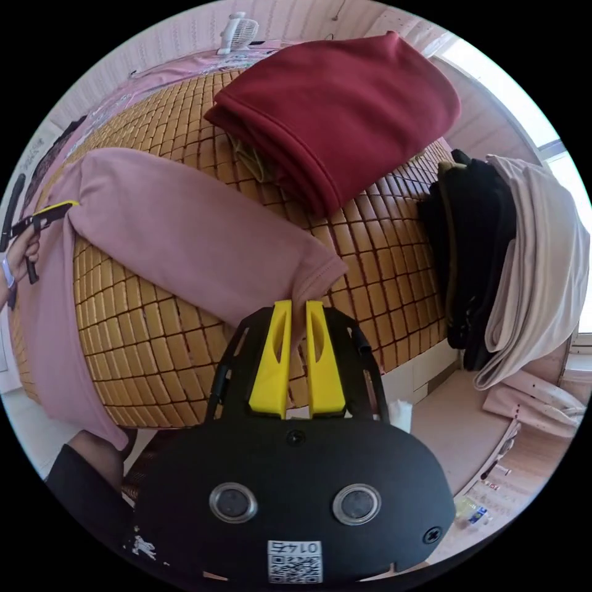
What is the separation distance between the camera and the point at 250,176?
0.17 m

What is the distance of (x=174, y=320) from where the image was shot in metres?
0.16

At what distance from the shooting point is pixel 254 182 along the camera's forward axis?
17.4 centimetres

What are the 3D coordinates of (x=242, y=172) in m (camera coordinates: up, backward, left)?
(0.156, -0.171, 0.068)

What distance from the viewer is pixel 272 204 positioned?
17.8 centimetres

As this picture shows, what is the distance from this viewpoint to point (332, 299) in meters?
0.19

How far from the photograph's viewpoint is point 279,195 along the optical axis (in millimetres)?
180

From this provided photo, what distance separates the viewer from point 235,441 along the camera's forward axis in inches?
1.64

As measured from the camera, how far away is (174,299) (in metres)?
0.16

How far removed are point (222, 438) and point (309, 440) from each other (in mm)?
28

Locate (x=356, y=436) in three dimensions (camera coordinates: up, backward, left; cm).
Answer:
(-4.2, -4.2, -1.8)

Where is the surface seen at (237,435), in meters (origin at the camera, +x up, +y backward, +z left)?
(-0.043, -0.043, 0.019)

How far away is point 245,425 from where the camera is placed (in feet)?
0.15
